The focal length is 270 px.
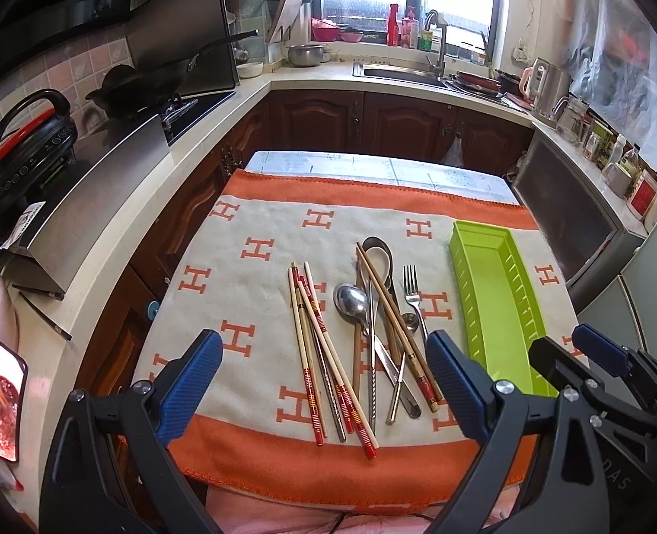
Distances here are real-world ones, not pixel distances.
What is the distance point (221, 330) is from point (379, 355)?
7.56 inches

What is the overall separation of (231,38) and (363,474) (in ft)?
2.842

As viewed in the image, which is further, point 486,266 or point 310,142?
point 310,142

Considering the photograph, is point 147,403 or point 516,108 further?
point 516,108

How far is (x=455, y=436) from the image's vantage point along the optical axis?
227mm

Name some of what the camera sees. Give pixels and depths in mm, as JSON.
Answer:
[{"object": "empty green tray", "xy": [496, 293], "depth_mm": 344}, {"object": "white spoon", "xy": [377, 259], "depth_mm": 356}, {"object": "fork", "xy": [414, 295], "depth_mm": 344}, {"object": "wok", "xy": [129, 86], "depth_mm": 401}]

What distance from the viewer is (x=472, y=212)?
18.14 inches

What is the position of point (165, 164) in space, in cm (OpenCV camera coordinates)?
(-29.8, -18.4, 39.2)

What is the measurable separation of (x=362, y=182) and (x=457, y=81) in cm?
91.1

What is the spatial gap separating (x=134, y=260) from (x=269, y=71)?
0.948m

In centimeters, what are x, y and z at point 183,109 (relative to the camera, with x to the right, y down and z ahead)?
(-40.6, -43.4, 56.4)

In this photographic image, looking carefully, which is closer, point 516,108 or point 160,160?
point 160,160

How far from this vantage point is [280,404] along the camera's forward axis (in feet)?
0.838

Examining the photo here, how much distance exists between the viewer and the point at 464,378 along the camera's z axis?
78 millimetres

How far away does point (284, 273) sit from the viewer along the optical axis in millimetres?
365

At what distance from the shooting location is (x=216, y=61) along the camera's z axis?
611 mm

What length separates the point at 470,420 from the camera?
0.067m

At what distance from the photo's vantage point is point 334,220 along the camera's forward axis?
0.432m
